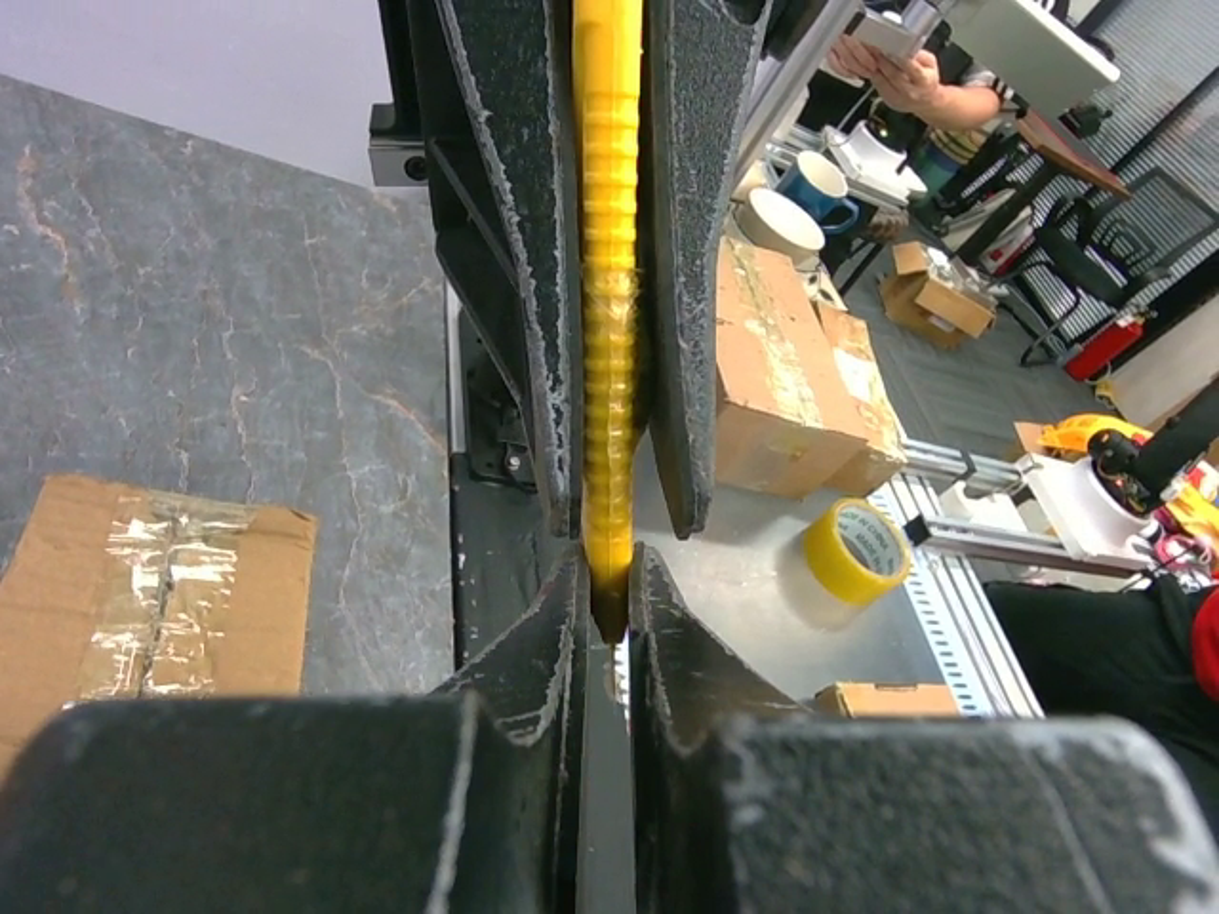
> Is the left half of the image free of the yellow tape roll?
Yes.
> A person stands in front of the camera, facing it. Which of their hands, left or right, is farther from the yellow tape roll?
Right.
